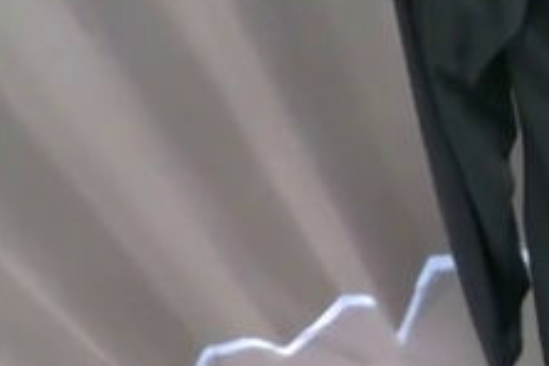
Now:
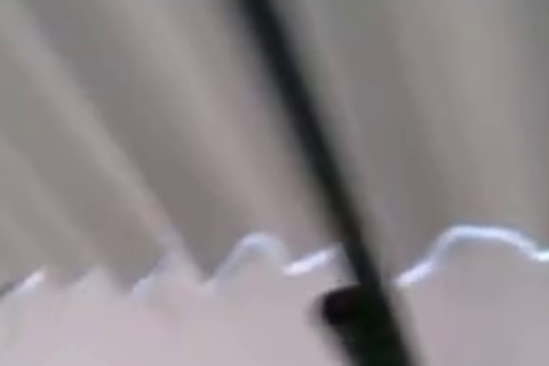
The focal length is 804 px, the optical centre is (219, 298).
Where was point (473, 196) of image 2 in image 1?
[210, 319]
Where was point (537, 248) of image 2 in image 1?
[280, 346]
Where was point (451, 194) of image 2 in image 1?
[189, 324]
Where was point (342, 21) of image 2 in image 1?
[30, 207]
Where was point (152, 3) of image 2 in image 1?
out of view
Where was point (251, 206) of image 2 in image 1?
out of view
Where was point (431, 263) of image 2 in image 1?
out of view
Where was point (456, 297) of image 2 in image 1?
out of view
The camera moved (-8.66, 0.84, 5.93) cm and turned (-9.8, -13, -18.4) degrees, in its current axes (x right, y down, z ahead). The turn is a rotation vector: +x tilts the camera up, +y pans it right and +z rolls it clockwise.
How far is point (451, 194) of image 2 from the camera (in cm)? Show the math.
Same point in image 1: (189, 324)
Lens distortion: small
Without the rotation = (189, 324) rotated by (9.8, 13, 18.4) degrees = (387, 205)
Shift in x = 387 - 451 = -64 px
Pixels from centre = 387 - 219 = 168 px
Depth = (focal length * move right - pixels from centre * move ahead) / shift = (804 * (-8.66) - 168 * 5.93) / (-64) = (-6962.64 - 996.24) / (-64) = -7958.88 / (-64) = 124.4 cm
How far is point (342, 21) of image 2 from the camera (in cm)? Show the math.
Same point in image 1: (30, 207)
Lens distortion: small
Without the rotation = (30, 207) rotated by (9.8, 13, 18.4) degrees = (271, 42)
Shift in x = 271 - 342 = -71 px
Pixels from centre = 271 - 219 = 52 px
Depth = (focal length * move right - pixels from centre * move ahead) / shift = (804 * (-8.66) - 52 * 5.93) / (-71) = (-6962.64 - 308.36) / (-71) = -7271 / (-71) = 102.4 cm
